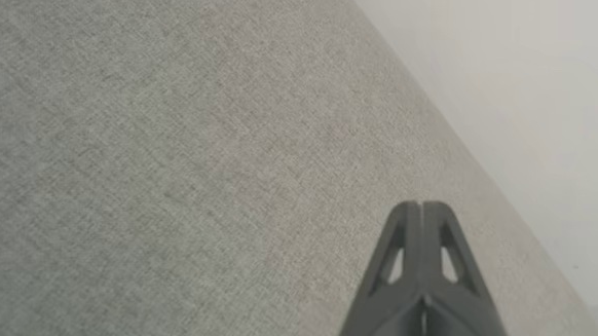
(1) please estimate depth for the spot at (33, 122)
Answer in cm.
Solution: 17.9
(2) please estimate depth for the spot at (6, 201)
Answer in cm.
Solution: 16.6
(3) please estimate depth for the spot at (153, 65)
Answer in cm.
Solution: 21.7
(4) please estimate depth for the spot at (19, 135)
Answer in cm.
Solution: 17.5
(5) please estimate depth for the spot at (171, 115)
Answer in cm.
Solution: 21.2
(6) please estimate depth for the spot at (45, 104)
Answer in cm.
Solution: 18.4
